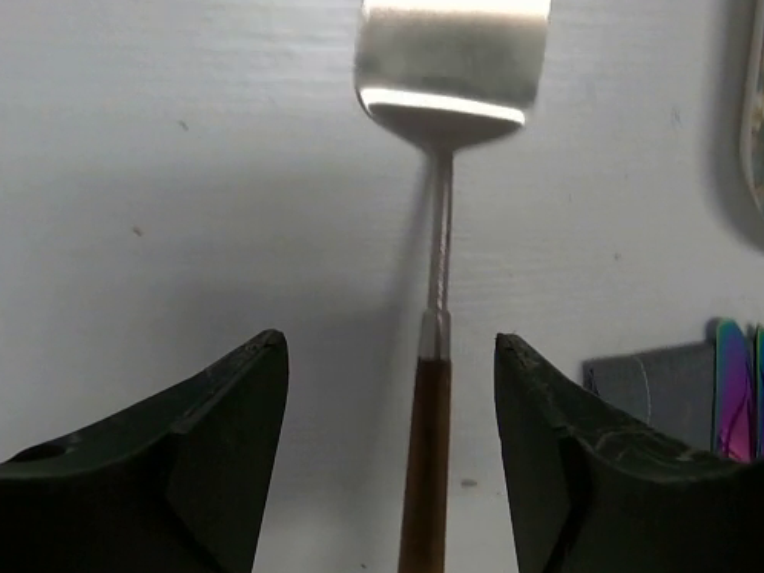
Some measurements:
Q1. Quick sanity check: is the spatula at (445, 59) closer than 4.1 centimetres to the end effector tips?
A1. no

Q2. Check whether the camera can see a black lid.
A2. no

